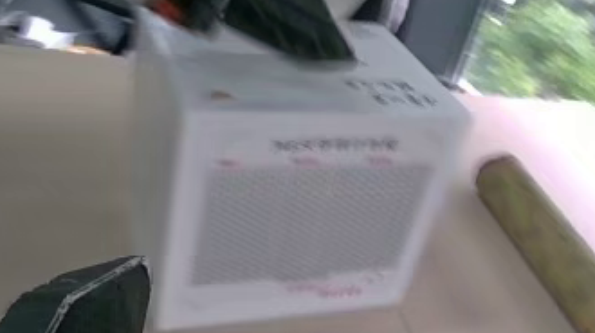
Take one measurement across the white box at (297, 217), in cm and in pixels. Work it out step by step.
Actual size ≈ 14.1 cm
Edges: (295, 314), (302, 64)
Size in the image = √((302 - 295)² + (314 - 64)²) = 250 px
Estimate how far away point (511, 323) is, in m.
0.48
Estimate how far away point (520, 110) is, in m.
0.78
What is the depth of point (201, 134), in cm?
33.0
